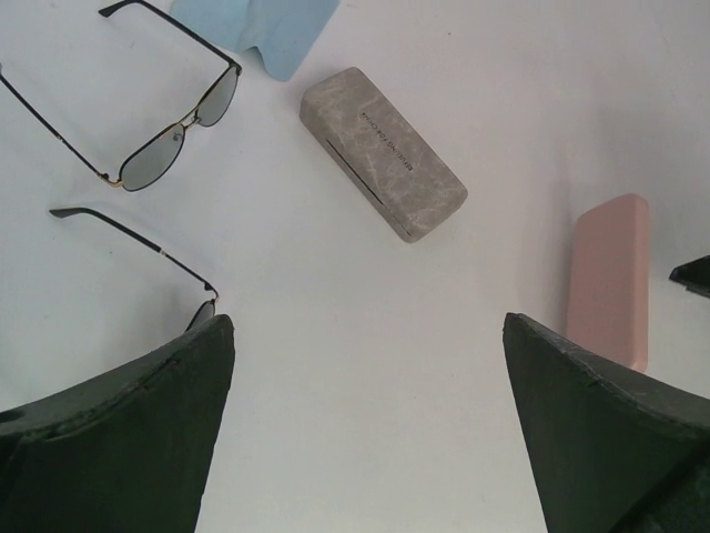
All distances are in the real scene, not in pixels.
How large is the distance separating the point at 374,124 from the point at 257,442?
271 millimetres

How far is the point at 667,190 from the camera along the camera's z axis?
0.515m

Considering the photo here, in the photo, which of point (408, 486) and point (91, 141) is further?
point (91, 141)

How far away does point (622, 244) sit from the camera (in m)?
0.385

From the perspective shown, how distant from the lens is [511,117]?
0.499 m

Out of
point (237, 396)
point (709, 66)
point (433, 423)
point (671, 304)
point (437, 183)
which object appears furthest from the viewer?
point (709, 66)

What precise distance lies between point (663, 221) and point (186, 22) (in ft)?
1.704

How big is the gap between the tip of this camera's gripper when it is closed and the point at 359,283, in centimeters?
24.7

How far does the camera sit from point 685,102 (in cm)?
57.5

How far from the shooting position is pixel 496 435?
378mm

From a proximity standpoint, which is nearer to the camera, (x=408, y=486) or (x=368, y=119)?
(x=408, y=486)

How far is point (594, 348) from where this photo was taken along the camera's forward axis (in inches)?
14.62

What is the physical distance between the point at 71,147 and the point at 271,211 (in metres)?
0.159

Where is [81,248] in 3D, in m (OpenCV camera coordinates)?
(-0.200, -0.013, 0.358)

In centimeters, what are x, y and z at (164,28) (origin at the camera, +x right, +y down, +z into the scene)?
(-17.2, -21.5, 43.9)

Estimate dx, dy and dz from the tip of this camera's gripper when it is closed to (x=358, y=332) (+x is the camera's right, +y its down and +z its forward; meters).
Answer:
(-0.001, 0.034, 0.233)

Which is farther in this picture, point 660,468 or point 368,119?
point 368,119

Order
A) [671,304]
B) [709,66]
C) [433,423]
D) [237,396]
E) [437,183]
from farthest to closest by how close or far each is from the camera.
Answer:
[709,66], [671,304], [437,183], [433,423], [237,396]

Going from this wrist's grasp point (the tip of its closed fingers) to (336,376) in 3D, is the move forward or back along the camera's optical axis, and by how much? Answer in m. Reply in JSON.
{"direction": "forward", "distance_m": 0.217}

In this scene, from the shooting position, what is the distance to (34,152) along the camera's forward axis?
0.374m

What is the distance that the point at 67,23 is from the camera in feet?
1.372

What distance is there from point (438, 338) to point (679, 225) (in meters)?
0.319

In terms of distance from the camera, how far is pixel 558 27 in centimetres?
56.6

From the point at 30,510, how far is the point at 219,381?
7.2cm

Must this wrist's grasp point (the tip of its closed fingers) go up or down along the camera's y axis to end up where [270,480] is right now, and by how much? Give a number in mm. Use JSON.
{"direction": "down", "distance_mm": 129}

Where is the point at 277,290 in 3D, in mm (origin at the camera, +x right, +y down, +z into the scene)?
(-60, 19, 379)

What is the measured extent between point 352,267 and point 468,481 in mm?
191
